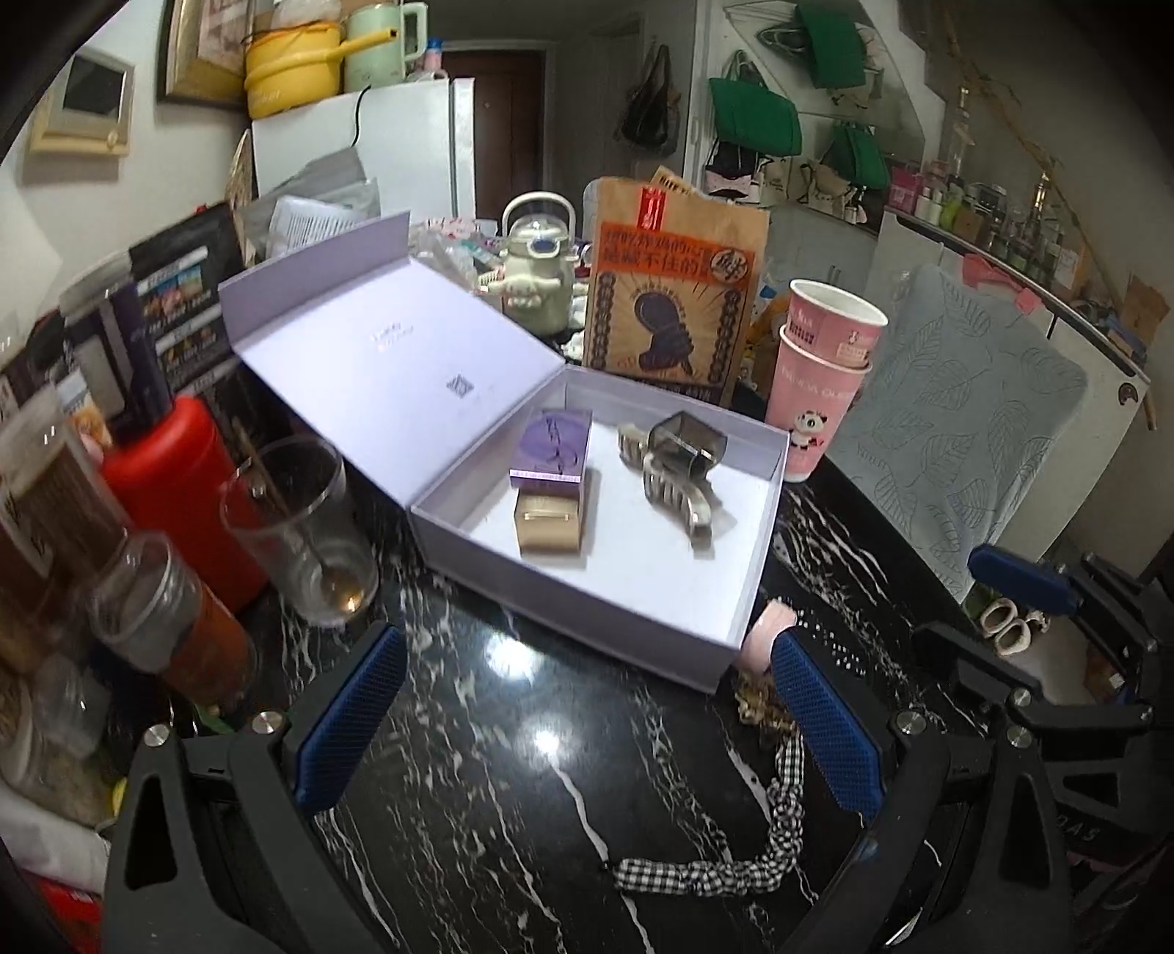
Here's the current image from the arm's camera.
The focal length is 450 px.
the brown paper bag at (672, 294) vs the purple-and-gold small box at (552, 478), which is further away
the brown paper bag

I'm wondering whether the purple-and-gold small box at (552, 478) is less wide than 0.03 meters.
no

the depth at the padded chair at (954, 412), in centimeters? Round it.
63 centimeters

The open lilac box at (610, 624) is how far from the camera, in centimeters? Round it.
25 centimeters

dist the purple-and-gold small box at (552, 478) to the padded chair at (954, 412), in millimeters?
799 millimeters

